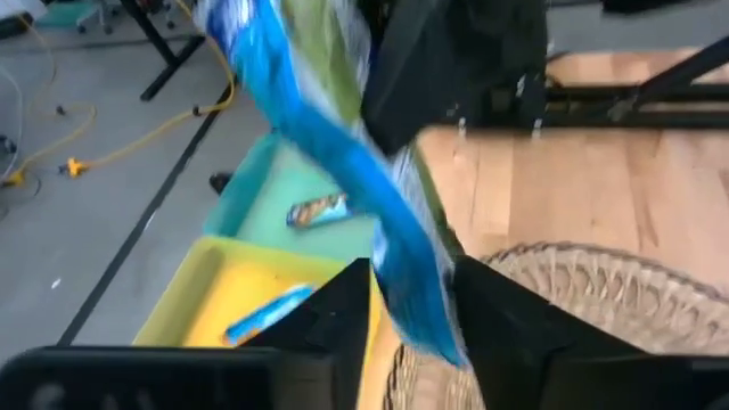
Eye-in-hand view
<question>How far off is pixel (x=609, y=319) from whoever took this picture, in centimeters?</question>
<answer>roughly 37.7 cm</answer>
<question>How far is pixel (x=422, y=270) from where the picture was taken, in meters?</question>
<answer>roughly 0.096 m</answer>
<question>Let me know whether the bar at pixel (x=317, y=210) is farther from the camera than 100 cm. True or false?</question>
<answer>false</answer>
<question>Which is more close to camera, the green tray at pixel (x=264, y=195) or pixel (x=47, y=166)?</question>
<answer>the green tray at pixel (x=264, y=195)</answer>
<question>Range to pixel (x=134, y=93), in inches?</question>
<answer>roughly 101.7 in</answer>
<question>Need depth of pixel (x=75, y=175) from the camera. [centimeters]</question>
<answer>roughly 218.5 cm</answer>
